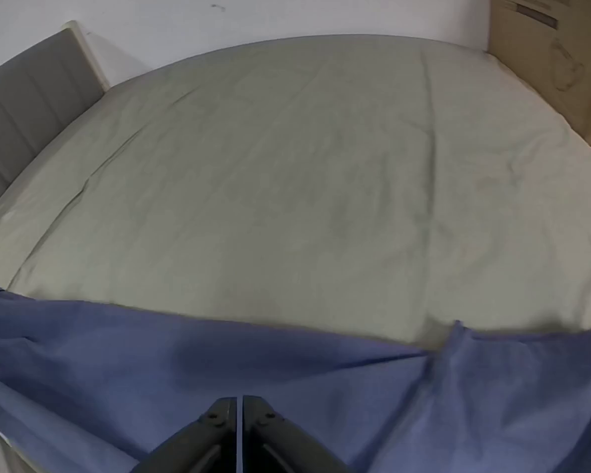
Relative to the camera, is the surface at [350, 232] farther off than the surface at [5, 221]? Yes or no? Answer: no
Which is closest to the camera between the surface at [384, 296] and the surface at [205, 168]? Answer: the surface at [384, 296]
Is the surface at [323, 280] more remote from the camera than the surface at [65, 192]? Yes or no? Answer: no
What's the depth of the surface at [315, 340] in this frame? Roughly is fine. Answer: about 182 millimeters
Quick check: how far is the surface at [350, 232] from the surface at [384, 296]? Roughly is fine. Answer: about 65 millimeters
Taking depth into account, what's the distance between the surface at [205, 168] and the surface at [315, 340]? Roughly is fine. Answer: about 255 millimeters
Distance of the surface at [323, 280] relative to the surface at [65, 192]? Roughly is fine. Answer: about 470 millimeters
